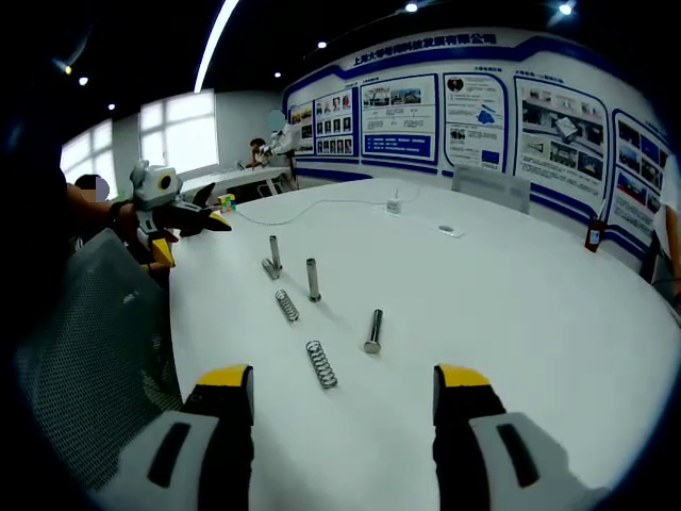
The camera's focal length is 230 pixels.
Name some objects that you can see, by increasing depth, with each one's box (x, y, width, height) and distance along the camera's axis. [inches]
1. metal spring: [305, 341, 32, 48], 7.6 in
2. silver metal bolt: [364, 309, 19, 46], 8.5 in
3. metal spring: [276, 290, 23, 32], 11.1 in
4. silver metal bolt: [306, 259, 15, 43], 11.4 in
5. silver metal bolt: [269, 235, 14, 35], 14.0 in
6. white power adapter: [386, 189, 15, 25], 23.8 in
7. colorful puzzle cube: [218, 194, 18, 18], 28.2 in
8. white information board: [443, 73, 63, 98], 60.0 in
9. white information board: [361, 75, 76, 87], 80.2 in
10. white information board: [314, 88, 41, 68], 113.4 in
11. white information board: [290, 102, 24, 53], 129.6 in

